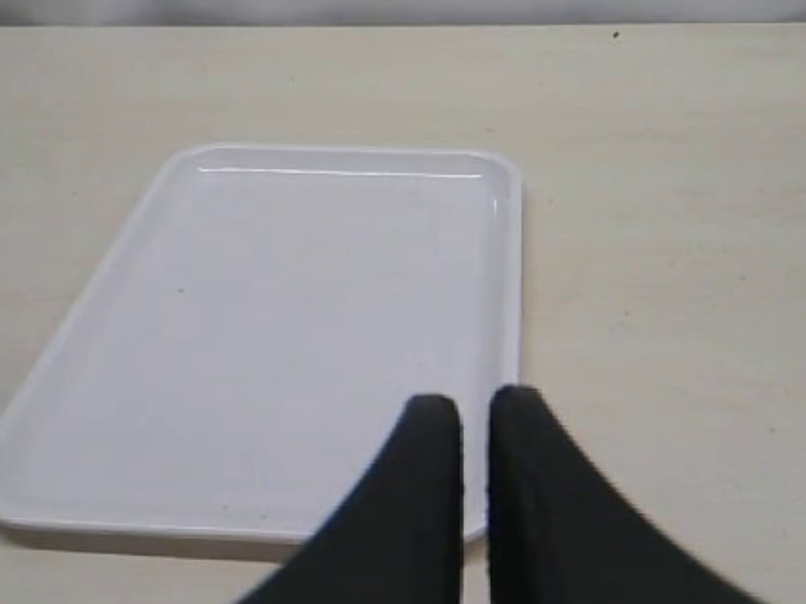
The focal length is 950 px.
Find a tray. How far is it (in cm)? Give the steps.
Position in the image: (281, 291)
Edge pixels: (55, 336), (519, 353)
Apparent span = √((519 − 55)² + (353 − 336)²) = 464 px
Physical span ≈ 20.7 cm
Depth = focal length × physical span ÷ apparent span = 950 × 20.7 ÷ 464 = 42.4 cm
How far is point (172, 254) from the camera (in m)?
0.49
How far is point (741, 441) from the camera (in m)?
0.38
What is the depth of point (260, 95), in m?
0.65
